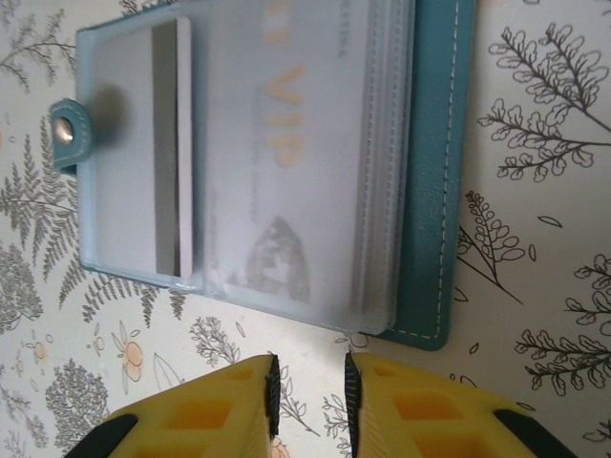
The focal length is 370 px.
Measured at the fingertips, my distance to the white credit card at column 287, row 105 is 69 millimetres.
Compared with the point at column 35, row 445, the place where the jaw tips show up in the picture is higher.
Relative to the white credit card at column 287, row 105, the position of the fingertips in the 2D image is lower.
